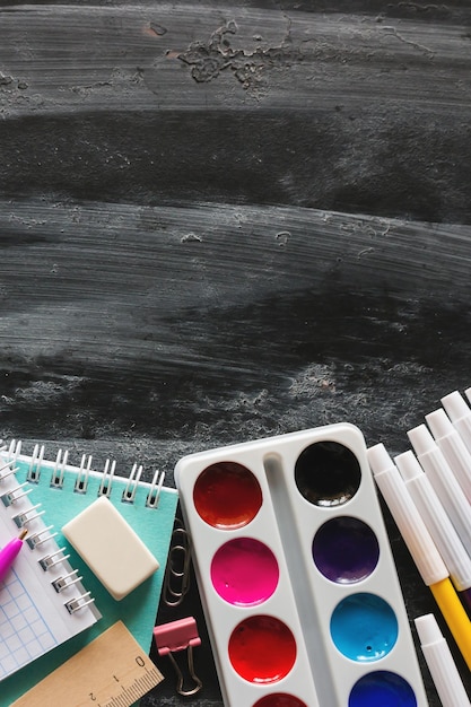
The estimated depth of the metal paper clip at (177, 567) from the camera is 16 inches.
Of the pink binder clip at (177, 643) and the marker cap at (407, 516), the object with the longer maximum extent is the marker cap.
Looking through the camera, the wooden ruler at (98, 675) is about 15 inches away.
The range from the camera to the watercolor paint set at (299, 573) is 15 inches.
